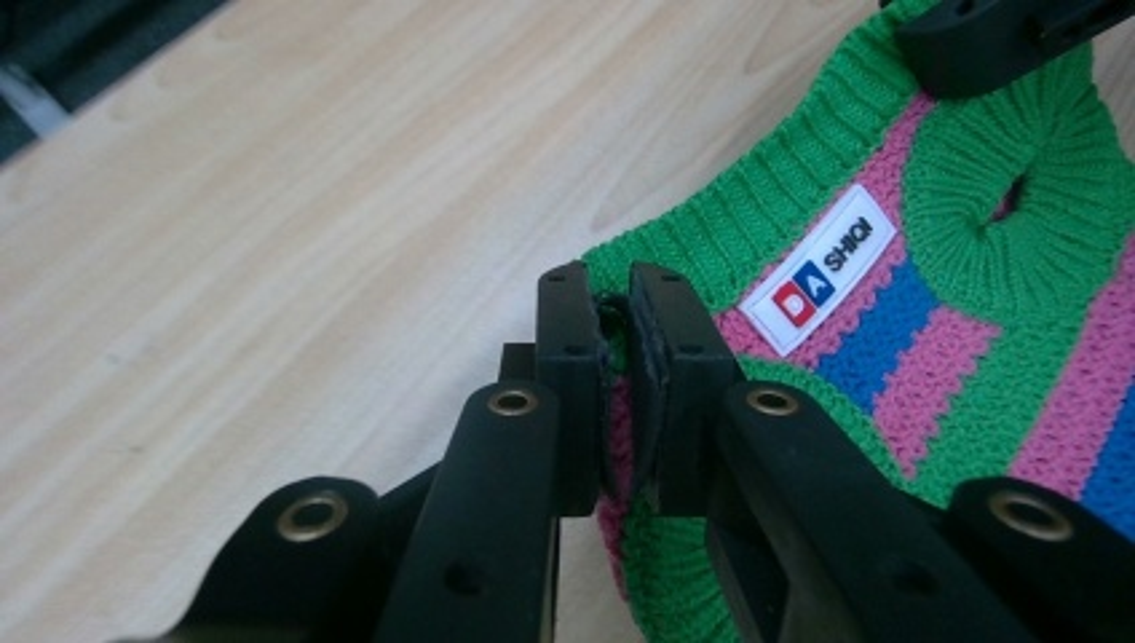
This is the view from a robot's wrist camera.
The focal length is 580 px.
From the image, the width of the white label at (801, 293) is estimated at 1.5 cm.
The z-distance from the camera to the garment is 12.1 cm.
